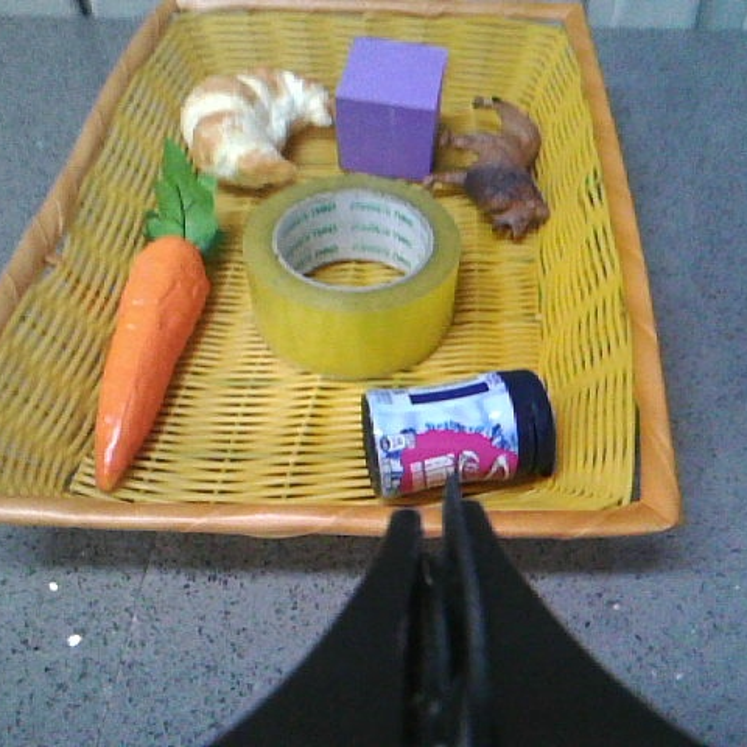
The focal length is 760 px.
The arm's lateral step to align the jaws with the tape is 4.6 cm left.
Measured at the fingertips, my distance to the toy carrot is 30.0 cm.
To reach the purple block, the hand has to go left.
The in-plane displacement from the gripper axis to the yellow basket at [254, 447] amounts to 8.5 cm left and 9.6 cm down.
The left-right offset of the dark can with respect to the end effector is 2.0 cm right.
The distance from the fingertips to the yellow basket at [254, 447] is 25.8 cm.
